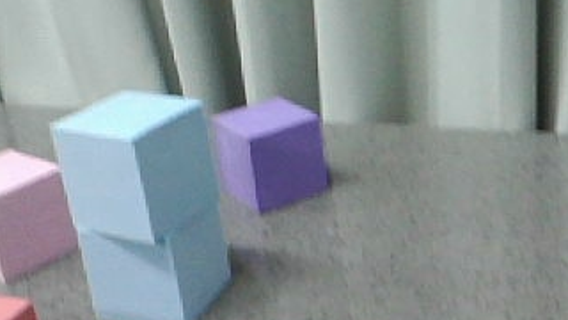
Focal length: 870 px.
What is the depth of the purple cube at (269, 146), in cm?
66.1
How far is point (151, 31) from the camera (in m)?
0.847
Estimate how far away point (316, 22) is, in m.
0.768
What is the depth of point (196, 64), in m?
0.833
